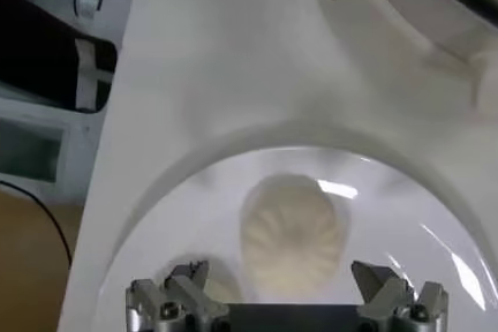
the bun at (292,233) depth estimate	30cm
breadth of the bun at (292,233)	9cm
